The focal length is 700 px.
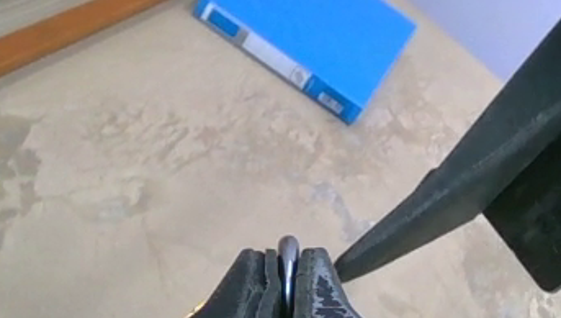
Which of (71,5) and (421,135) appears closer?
(71,5)

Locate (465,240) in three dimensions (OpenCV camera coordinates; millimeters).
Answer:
(146, 64, 547)

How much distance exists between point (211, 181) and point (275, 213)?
0.05m

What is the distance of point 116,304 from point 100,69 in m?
0.18

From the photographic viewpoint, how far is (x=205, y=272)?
0.42 metres

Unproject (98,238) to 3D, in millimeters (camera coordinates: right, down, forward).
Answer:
(-101, 44, 403)

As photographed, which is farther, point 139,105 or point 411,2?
point 411,2

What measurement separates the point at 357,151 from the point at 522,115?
361mm

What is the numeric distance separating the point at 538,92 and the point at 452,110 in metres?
0.48

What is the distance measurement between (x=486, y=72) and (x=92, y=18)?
17.63 inches

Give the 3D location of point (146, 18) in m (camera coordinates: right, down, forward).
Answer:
(-0.103, -0.109, 0.553)

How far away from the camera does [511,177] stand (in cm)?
21.8

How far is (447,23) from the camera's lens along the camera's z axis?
0.79 meters

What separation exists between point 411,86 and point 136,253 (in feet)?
1.17

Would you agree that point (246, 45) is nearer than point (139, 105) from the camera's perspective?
No

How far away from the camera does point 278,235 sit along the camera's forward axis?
18.31 inches

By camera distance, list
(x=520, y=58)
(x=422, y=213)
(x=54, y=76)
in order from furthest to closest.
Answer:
(x=520, y=58) > (x=54, y=76) > (x=422, y=213)

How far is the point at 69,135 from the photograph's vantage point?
0.44m

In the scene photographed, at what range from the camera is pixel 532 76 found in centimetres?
20.3

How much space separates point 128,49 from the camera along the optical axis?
520 mm

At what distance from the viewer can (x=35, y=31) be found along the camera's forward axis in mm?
456

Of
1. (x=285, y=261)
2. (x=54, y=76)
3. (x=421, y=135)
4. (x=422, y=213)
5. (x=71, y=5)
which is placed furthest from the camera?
(x=421, y=135)

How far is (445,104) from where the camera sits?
677 mm
